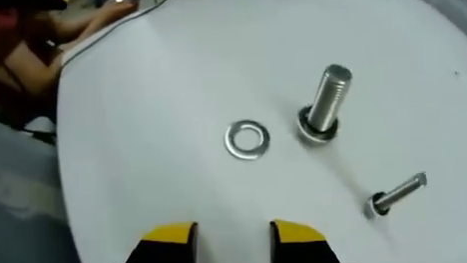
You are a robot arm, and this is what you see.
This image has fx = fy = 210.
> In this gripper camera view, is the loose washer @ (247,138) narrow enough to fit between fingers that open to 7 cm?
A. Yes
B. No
A.
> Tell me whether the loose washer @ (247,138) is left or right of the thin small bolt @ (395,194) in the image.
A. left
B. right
A.
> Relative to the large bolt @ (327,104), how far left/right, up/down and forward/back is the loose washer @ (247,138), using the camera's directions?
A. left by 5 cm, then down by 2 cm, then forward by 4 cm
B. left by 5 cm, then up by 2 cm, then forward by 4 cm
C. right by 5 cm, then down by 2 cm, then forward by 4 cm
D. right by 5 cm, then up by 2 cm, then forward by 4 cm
A.
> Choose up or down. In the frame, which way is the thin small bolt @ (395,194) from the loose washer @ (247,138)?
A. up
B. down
B.
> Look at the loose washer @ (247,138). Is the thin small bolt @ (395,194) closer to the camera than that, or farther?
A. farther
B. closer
B.
